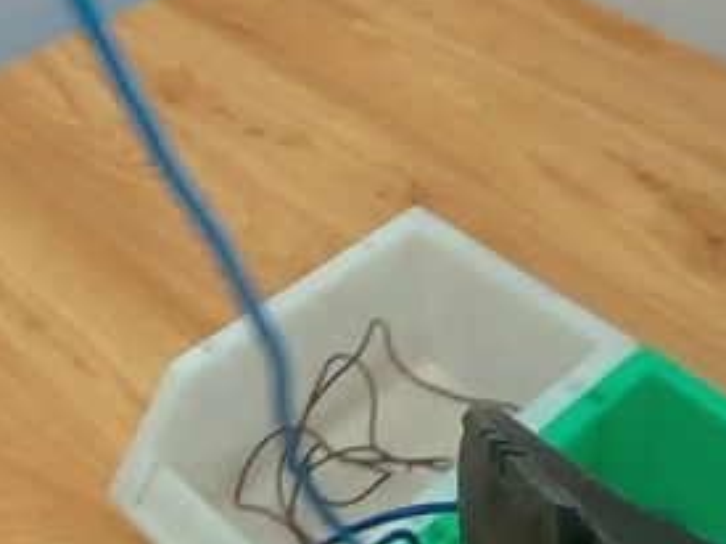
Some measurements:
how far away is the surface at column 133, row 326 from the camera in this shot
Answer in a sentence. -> The camera sees the surface at column 133, row 326 at a depth of 570 millimetres.
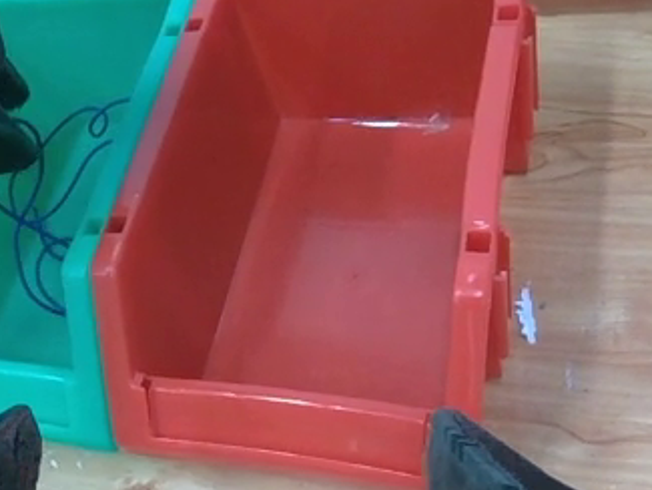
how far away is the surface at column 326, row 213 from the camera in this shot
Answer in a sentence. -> The camera sees the surface at column 326, row 213 at a depth of 354 millimetres.
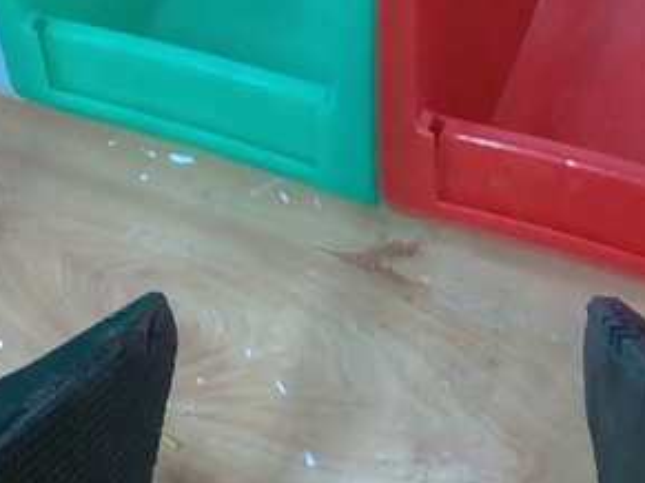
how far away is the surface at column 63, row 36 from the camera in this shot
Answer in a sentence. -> The camera sees the surface at column 63, row 36 at a depth of 266 millimetres.
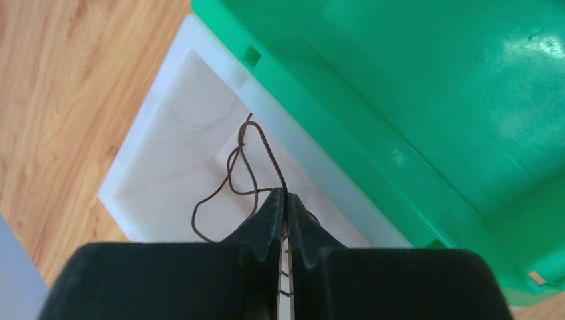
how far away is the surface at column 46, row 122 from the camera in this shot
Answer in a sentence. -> The camera sees the surface at column 46, row 122 at a depth of 321 millimetres.
